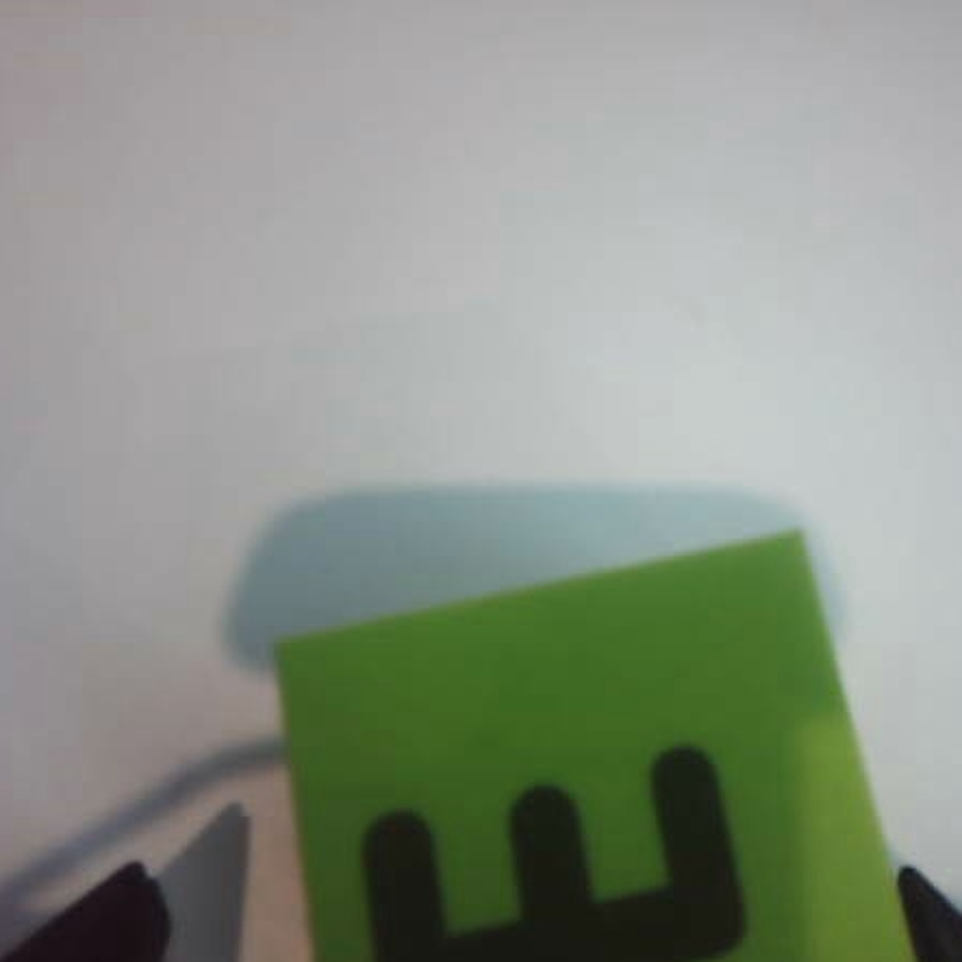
[INFO] camera-to-green block distance: 9 centimetres.
